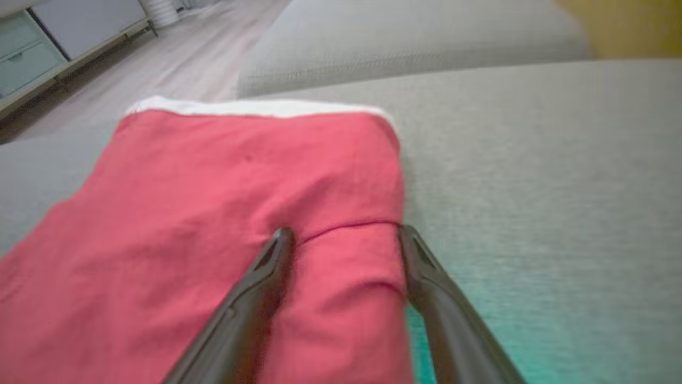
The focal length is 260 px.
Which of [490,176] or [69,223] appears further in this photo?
[490,176]

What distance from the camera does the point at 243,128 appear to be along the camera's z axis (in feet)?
0.40

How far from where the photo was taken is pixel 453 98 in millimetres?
193

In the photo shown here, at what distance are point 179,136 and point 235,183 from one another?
5.1 centimetres

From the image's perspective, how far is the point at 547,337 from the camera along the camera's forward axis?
0.08m

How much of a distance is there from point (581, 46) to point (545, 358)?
1.534ft

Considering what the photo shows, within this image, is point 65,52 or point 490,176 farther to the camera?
point 65,52

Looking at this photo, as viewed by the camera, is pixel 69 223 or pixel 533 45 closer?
pixel 69 223

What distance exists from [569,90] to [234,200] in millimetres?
239

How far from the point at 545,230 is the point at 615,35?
45.2cm

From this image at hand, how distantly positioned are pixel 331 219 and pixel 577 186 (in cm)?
11.8

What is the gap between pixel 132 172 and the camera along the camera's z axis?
117 millimetres

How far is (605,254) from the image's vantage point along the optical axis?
98 millimetres

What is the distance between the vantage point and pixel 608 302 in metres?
0.09

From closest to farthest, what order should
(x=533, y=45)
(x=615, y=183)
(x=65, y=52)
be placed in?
(x=615, y=183) → (x=533, y=45) → (x=65, y=52)

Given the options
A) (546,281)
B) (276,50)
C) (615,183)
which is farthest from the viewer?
(276,50)

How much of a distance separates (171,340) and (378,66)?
1.308ft

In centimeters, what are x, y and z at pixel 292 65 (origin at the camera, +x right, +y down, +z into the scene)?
(-7.5, -22.5, 39.8)

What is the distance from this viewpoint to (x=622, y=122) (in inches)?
5.91

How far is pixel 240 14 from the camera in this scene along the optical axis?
227.7 cm

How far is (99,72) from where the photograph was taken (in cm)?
186.6

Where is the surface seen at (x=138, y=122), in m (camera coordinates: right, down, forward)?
(-0.109, -0.049, 0.139)

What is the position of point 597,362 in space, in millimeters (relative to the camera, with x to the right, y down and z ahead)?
(80, 46, 78)
